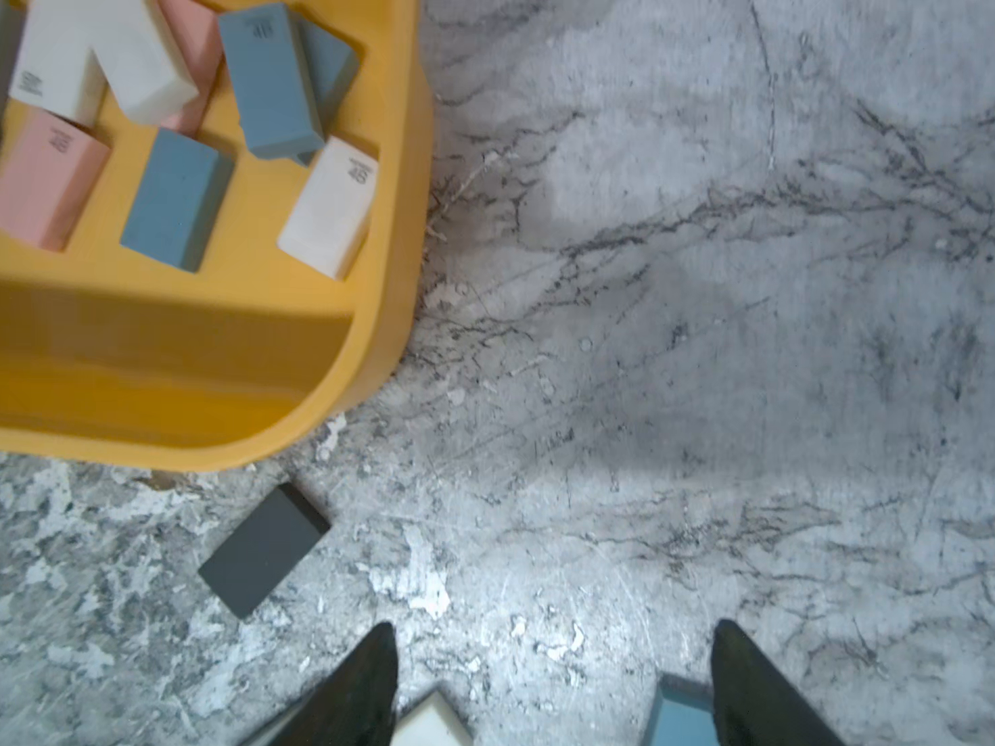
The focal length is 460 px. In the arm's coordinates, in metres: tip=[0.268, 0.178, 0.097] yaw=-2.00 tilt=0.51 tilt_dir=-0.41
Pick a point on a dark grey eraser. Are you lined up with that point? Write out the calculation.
Dark grey eraser: pixel (262, 559)
Going straight down, the gripper lands at: (560, 542)
Gap right in the image ≈ -0.114 m
Gap up in the image ≈ -0.006 m
Image right, in the arm's axes = (cos(yaw), sin(yaw)) = (cos(-2.00), sin(-2.00)) = (-0.416, -0.909)
Image up, in the arm's axes = (-sin(yaw), cos(yaw)) = (0.909, -0.416)
Move = gap right × image right + gap up × image up = -0.114 × (-0.416, -0.909) + (-0.006) × (0.909, -0.416) = (0.042, 0.106) m
Target = tip + move = (0.268, 0.178) + (0.042, 0.106) = (0.310, 0.284) m
Length of the move = √(0.042² + 0.106²) = 0.114 m
Lined up (within 0.02 m)? 0.114 ≥ 0.02, so no
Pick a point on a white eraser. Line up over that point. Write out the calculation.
White eraser: pixel (330, 207)
Going straight down, the gripper lands at: (560, 542)
Gap right in the image ≈ -0.087 m
Gap up in the image ≈ 0.118 m
Image right, in the arm's axes = (cos(yaw), sin(yaw)) = (cos(-2.00), sin(-2.00)) = (-0.416, -0.909)
Image up, in the arm's axes = (-sin(yaw), cos(yaw)) = (0.909, -0.416)
Move = gap right × image right + gap up × image up = -0.087 × (-0.416, -0.909) + 0.118 × (0.909, -0.416) = (0.143, 0.030) m
Target = tip + move = (0.268, 0.178) + (0.143, 0.030) = (0.411, 0.208) m
Length of the move = √(0.143² + 0.030²) = 0.146 m
Lined up to begin with (within 0.02 m)? 0.146 ≥ 0.02, so no
